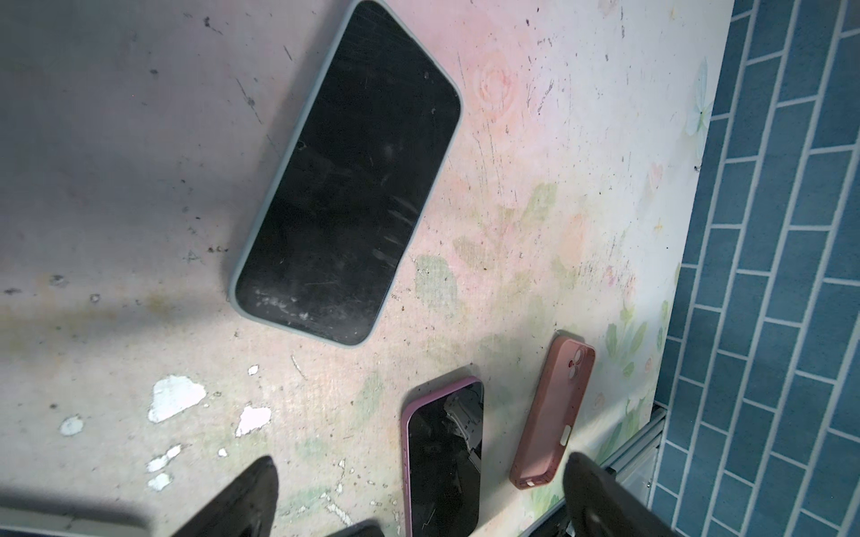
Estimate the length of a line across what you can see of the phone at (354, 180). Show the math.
Physical size: about 14.8 cm
Opposite edges: (291, 329), (415, 38)
Size in the image = sqrt((415 - 291)^2 + (329 - 38)^2) = 316 px
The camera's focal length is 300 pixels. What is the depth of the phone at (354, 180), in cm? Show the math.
Depth = focal length * physical size / size in the image = 300 * 14.8 / 316 = 14.1 cm
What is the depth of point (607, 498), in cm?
7.0
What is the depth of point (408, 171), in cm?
16.3
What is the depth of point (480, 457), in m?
0.252
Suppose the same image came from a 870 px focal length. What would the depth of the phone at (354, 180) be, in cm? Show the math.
Depth = focal length * physical size / size in the image = 870 * 14.8 / 316 = 40.7 cm
